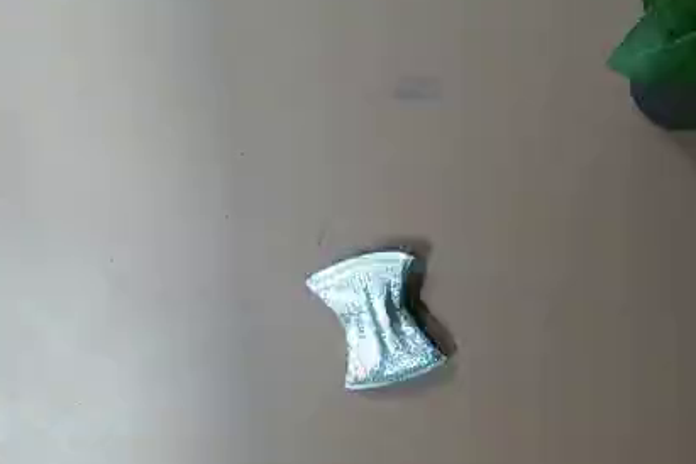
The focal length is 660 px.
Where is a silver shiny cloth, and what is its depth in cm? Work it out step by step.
Pixel: (390, 351)
Edge pixels: (356, 258), (394, 381)
Apparent size = √((394 - 356)² + (381 - 258)²) = 129 px
Physical size ≈ 11.5 cm
Depth = focal length × physical size / apparent size = 660 × 11.5 / 129 = 58.8 cm
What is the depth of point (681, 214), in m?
0.570
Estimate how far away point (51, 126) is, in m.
0.578
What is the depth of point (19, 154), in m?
0.583
